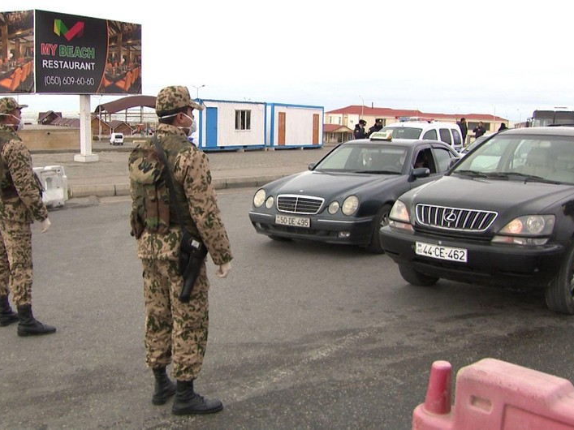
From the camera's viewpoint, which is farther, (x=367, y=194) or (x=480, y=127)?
(x=480, y=127)

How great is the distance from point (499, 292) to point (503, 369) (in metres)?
4.03

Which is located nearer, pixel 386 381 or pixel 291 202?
pixel 386 381

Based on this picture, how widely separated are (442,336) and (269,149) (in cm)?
2668

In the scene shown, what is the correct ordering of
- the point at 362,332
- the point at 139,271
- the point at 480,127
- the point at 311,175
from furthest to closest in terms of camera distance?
1. the point at 480,127
2. the point at 311,175
3. the point at 139,271
4. the point at 362,332

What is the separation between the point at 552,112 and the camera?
97.7ft

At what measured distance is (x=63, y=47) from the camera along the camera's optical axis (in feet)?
64.8

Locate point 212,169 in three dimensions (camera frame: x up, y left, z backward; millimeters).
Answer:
(1414, 2305, -19492)

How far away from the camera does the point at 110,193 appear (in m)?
13.7

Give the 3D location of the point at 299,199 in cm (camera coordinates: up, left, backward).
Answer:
(19, -16, -788)

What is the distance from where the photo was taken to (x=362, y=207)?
7.65 meters

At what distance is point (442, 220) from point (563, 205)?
3.30ft

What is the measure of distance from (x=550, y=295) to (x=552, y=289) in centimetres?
6

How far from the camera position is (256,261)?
24.7 feet

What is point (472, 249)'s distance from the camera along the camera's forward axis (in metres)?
5.26

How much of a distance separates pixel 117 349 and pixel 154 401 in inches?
39.3

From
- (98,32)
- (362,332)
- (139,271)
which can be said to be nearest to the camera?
(362,332)

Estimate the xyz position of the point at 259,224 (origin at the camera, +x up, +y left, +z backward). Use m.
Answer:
(-0.12, 0.36, -8.19)

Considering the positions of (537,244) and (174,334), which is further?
(537,244)

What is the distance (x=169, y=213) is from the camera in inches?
138

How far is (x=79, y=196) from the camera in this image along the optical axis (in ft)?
43.6

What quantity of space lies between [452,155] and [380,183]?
87.8 inches

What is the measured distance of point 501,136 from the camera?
22.6 ft
